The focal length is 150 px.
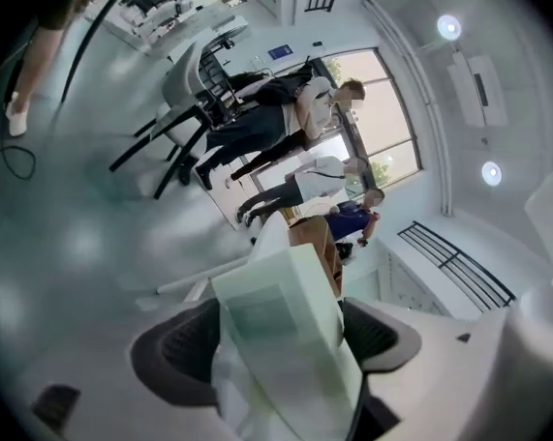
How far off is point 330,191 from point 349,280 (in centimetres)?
356.3

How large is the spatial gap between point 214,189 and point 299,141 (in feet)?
3.95

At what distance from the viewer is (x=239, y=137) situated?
1074 millimetres

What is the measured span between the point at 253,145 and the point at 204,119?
67.4cm

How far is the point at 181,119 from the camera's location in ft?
1.70

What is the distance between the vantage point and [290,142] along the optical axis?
173.8cm

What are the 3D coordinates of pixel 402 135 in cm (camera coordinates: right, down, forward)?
(314.6, -221.1, 268.7)

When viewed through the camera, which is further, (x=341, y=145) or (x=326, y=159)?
(x=341, y=145)

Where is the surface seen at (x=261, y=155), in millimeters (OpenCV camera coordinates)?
(-211, -877, 1870)

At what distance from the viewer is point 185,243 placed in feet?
3.20

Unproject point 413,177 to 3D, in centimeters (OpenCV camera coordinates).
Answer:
(346.6, -116.0, 281.0)

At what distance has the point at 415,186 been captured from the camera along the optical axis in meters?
2.87

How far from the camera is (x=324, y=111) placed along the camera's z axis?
108.4 centimetres

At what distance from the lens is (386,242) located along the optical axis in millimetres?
3129

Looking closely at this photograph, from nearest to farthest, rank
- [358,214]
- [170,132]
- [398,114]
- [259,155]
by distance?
[170,132] < [358,214] < [259,155] < [398,114]

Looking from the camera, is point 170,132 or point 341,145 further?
point 341,145

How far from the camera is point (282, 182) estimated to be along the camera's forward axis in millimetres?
3363

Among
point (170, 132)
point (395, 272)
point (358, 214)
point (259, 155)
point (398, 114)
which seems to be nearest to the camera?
point (170, 132)

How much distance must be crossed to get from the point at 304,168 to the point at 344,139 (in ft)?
6.72

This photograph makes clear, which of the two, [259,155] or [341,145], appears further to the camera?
[341,145]

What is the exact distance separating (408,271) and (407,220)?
1600mm

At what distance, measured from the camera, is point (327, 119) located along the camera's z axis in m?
1.17

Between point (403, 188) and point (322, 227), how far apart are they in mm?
4090
